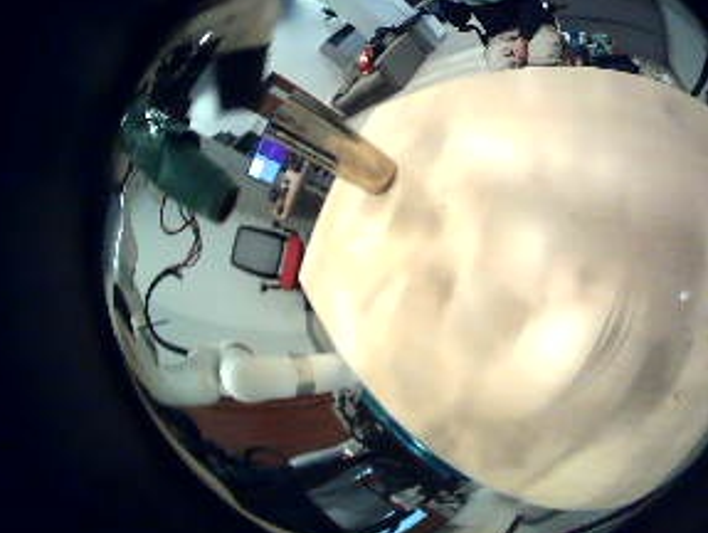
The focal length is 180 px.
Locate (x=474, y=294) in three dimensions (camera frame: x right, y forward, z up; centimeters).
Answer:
(15.2, 20.6, -4.3)

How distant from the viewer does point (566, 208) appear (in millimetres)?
108

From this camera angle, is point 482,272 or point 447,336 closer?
point 482,272

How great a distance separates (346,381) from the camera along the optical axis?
1.475ft

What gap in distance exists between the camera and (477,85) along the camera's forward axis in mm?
227

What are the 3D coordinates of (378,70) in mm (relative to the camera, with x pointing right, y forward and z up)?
(17, 1656, 2520)

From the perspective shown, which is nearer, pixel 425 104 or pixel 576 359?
pixel 576 359

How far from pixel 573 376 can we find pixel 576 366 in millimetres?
13

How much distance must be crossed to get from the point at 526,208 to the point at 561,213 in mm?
46

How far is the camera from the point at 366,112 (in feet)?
8.371

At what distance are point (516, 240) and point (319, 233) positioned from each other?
626 mm

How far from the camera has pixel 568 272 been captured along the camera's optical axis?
0.107m

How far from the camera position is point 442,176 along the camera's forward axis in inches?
10.92

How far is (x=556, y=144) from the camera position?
108 mm

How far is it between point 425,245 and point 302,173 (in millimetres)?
1184

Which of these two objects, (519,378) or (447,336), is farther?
(447,336)

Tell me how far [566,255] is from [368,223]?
0.393m

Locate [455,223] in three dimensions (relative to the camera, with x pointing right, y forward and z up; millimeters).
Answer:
(149, 244, 64)

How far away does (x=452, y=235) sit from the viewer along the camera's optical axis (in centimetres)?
24.6

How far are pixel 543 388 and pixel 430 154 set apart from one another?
0.436 m

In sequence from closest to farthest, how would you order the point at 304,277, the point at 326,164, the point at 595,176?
the point at 595,176
the point at 326,164
the point at 304,277

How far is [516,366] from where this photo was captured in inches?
5.78

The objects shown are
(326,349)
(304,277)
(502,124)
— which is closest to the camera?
(502,124)
